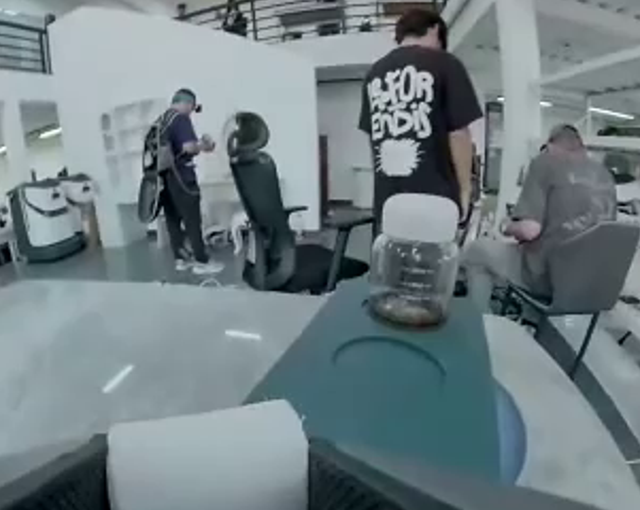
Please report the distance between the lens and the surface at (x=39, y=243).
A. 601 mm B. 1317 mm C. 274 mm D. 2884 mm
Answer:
D.
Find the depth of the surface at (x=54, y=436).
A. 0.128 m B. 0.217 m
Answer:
B.
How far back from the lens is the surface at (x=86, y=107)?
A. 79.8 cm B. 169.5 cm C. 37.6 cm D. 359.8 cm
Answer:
D.
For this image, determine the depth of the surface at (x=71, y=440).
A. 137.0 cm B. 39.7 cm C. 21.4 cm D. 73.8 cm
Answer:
C.
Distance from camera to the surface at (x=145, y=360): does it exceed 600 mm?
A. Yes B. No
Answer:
B.
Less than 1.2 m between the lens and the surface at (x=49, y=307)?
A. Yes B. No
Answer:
A.
